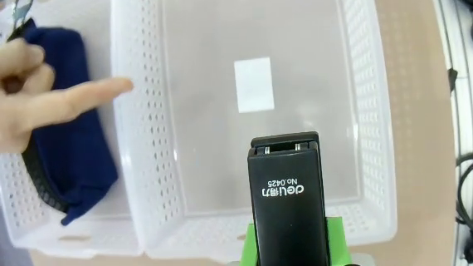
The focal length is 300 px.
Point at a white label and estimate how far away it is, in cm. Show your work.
Pixel: (251, 73)
Edges: (251, 59), (256, 111)
Size in the image = √((256 − 251)² + (111 − 59)²) = 52 px
Real size ≈ 5.1 cm
Distance from the camera = focal length × real size / size in the image = 300 × 5.1 / 52 = 29.4 cm
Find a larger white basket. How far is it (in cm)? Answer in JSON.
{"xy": [194, 15], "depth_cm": 28.4}
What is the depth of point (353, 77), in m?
0.273
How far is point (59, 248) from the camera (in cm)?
25.5
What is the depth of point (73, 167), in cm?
25.9
